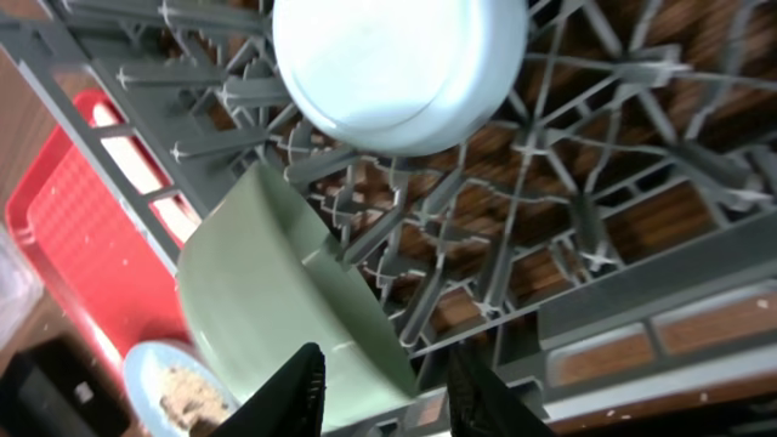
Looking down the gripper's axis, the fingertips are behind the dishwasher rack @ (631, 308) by 92 mm.
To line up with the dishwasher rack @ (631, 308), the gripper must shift right.
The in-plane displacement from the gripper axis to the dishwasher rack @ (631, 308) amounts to 126 mm to the right and 55 mm down.
